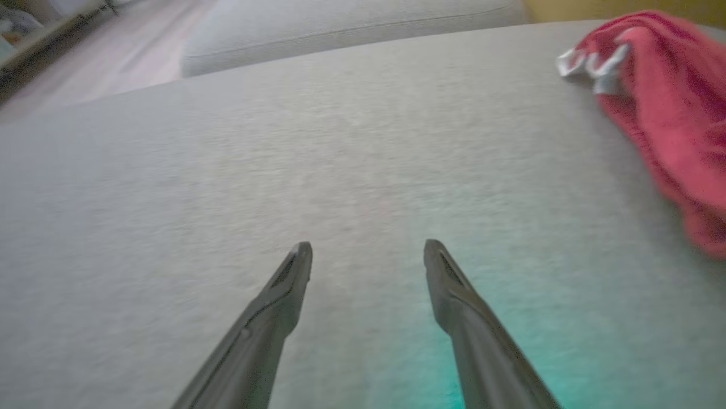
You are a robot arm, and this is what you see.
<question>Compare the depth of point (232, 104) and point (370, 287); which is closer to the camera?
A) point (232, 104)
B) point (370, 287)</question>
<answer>B</answer>
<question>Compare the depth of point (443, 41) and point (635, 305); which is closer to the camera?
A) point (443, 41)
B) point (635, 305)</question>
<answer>B</answer>
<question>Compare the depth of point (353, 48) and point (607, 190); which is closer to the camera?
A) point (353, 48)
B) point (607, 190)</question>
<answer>B</answer>
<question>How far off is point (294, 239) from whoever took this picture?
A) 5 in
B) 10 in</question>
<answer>A</answer>
